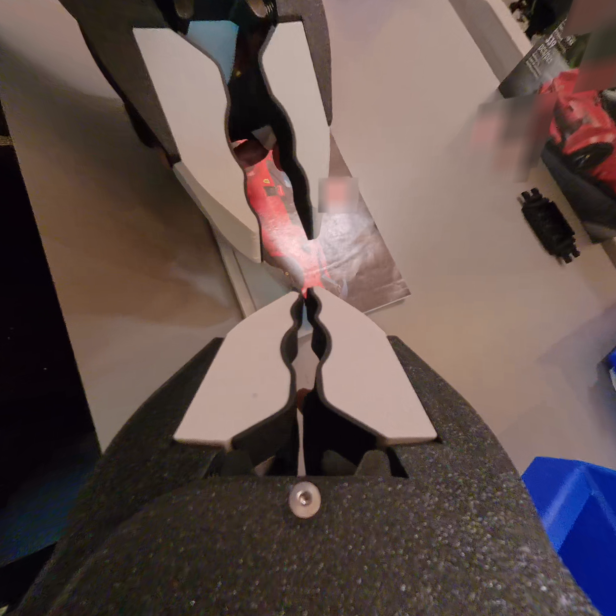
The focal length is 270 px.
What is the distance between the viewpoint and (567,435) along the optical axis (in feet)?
0.760

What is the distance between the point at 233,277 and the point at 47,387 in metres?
0.136

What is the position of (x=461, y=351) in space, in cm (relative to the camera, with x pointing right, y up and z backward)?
(12.5, -3.6, -22.0)

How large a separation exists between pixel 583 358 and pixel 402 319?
22.1 cm

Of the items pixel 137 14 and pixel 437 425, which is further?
pixel 137 14

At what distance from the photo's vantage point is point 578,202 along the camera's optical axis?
35.7 centimetres

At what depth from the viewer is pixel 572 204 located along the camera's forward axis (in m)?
0.362

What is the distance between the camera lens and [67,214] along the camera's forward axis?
0.151 m

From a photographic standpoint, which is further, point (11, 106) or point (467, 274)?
point (467, 274)

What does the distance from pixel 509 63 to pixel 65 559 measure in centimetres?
68.8

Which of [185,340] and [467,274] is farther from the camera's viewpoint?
[467,274]

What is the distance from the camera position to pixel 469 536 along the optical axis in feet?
0.145

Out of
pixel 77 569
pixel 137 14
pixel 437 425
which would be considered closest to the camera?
pixel 77 569

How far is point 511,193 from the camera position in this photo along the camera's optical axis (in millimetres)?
321

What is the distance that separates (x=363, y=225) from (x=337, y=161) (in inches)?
2.50

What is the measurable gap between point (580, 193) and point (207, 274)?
472 millimetres

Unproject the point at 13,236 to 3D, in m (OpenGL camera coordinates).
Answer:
(-0.199, 0.048, -0.184)

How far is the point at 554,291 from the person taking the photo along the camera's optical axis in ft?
0.956

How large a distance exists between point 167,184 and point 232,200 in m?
0.086

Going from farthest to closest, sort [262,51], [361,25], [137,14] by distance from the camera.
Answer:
[361,25]
[262,51]
[137,14]

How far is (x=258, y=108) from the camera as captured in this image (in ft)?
0.442

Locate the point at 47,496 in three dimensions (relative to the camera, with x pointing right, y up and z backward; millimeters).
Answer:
(-195, -141, -201)

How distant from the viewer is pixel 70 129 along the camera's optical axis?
0.544 feet
